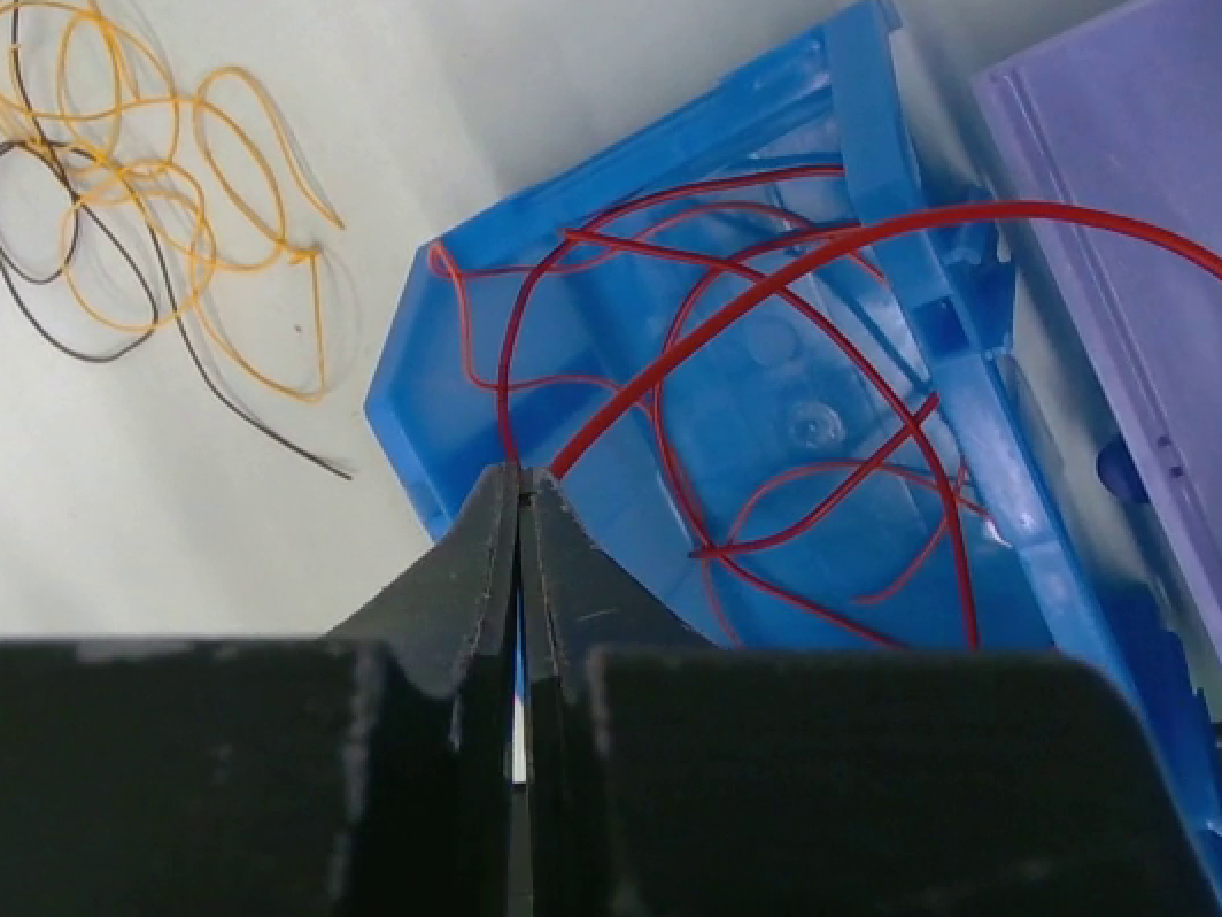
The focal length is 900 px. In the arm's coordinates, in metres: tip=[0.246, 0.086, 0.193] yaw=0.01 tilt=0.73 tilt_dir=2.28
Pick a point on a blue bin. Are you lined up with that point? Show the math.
Blue bin: pixel (770, 398)
Spot straight below the gripper: (792, 272)
Error right in the picture: about -0.004 m
Error up in the picture: about -0.046 m
Picture right, in the arm's axes = (cos(yaw), sin(yaw)) = (cos(0.01), sin(0.01)) = (1.000, 0.010)
Picture up, in the arm's axes = (-sin(yaw), cos(yaw)) = (-0.010, 1.000)
Move = error right * picture right + error up * picture up = -0.004 * (1.000, 0.010) + (-0.046) * (-0.010, 1.000) = (-0.004, -0.046) m
New position = tip + move = (0.246, 0.086) + (-0.004, -0.046) = (0.242, 0.040) m
Distance to move = sqrt((-0.004)^2 + (-0.046)^2) = 0.046 m
Lined up (within 0.02 m)? 0.046 >= 0.02, so no
